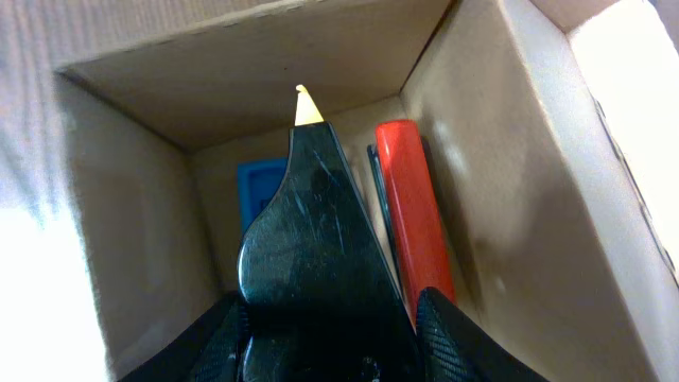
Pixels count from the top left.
Depth to pixel <154, 27>, please.
A) 4 in
B) 15 in
C) 8 in
C
Estimate the camera's range to pixel <379, 268>.
A) 1 in
B) 3 in
C) 2 in
B
Tell me the distance from the viewpoint to pixel <445, 168>.
A) 4 in
B) 3 in
C) 5 in
D) 7 in
D
Report the point-to-point distance between pixel <467, 252> and pixel <154, 27>.
A) 18 in
B) 9 in
B
How far is pixel <467, 252> from me, looking through this camera?
A) 24 in
B) 7 in
C) 13 in
B
